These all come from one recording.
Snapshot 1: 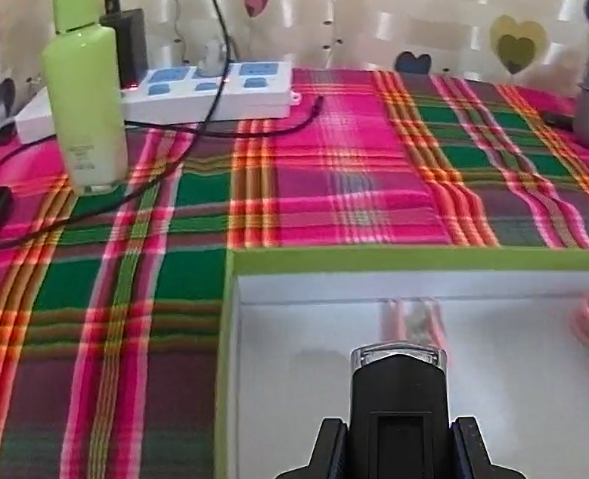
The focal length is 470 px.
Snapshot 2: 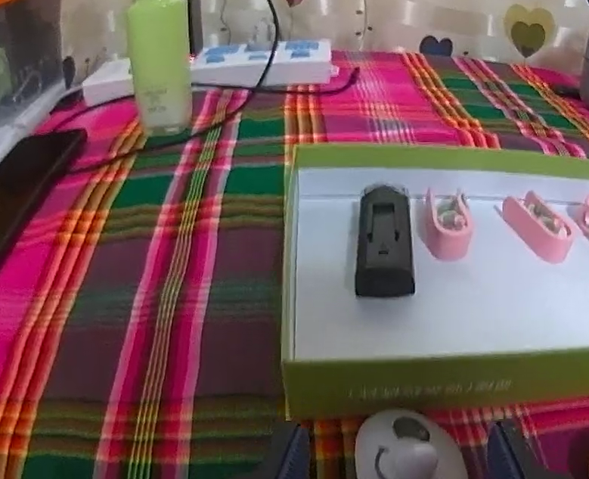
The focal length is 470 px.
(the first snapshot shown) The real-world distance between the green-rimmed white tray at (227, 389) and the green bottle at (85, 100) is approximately two hundred four millimetres.
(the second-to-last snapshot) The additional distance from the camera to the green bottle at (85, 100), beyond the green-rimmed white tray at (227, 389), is one hundred millimetres.
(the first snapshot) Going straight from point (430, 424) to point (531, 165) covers three hundred two millimetres.
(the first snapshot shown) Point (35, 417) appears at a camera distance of one hundred seventy-nine millimetres.
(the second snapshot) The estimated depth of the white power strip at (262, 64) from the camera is four hundred sixteen millimetres.
